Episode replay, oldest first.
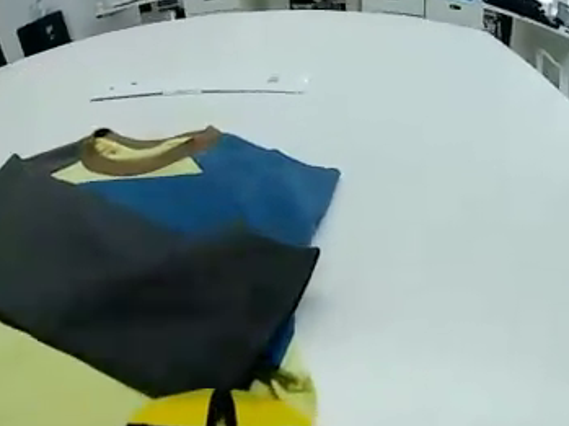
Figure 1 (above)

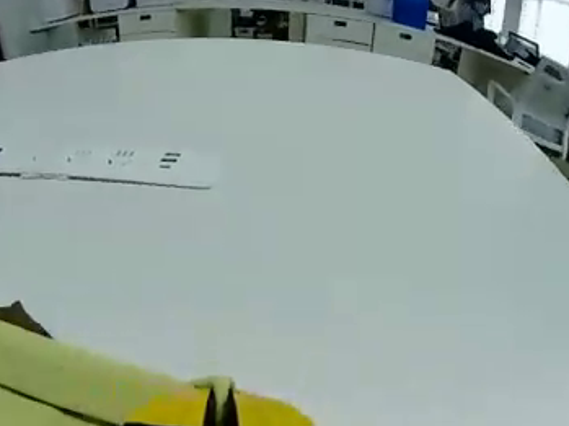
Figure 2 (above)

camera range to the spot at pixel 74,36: 207.2 cm
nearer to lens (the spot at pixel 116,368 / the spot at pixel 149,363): the spot at pixel 116,368
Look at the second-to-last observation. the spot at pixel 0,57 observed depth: 223.8 cm
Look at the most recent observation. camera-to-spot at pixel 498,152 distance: 37.0 cm
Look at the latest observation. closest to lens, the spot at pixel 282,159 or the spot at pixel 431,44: the spot at pixel 282,159
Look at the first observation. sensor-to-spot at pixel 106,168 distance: 26.1 cm
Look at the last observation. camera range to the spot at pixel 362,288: 18.1 cm
